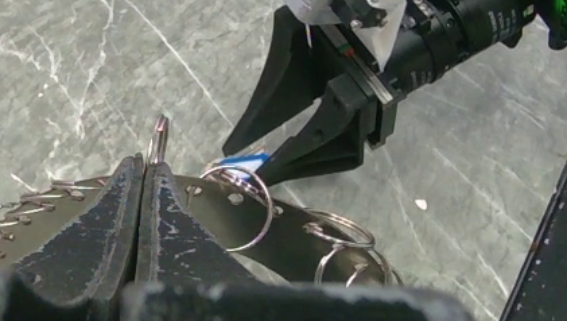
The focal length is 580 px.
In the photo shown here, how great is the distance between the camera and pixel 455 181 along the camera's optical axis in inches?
18.48

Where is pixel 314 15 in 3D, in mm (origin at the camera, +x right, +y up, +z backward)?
(14, 71, -286)

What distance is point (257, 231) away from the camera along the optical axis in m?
0.401

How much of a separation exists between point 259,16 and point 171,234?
49.1 centimetres

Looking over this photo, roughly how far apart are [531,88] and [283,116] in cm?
26.8

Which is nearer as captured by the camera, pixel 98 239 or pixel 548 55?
pixel 98 239

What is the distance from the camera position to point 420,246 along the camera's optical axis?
1.395 ft

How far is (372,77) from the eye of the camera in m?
0.330

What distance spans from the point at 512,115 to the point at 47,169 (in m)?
0.383

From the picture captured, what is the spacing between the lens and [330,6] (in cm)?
28.4

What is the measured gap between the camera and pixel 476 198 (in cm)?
46.1

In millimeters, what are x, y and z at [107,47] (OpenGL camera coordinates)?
(-158, 100, -498)

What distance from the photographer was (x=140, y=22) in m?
0.529

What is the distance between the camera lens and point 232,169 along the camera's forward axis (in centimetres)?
41.6

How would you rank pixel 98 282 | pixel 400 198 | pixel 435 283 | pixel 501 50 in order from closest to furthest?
1. pixel 98 282
2. pixel 435 283
3. pixel 400 198
4. pixel 501 50

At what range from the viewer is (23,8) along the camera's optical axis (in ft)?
1.685

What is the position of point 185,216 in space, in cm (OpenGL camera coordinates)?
(-1.8, -1.0, -10.3)

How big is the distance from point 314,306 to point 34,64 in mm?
496

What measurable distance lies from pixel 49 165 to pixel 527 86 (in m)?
0.417

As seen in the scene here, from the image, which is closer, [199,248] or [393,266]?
[199,248]

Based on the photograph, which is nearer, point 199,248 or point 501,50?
point 199,248

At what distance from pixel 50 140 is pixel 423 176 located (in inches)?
11.17

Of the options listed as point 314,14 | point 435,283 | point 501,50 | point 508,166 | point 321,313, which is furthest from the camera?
point 501,50
